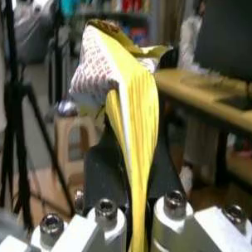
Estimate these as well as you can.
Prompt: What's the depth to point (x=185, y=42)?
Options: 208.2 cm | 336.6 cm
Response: 208.2 cm

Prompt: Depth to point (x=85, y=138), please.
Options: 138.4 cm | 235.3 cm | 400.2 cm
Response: 235.3 cm

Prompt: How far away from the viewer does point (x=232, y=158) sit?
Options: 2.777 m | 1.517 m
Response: 2.777 m

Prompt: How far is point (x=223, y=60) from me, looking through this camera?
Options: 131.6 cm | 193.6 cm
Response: 131.6 cm

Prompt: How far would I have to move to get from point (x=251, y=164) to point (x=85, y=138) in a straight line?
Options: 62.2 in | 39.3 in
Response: 62.2 in

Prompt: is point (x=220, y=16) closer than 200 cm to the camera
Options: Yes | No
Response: Yes

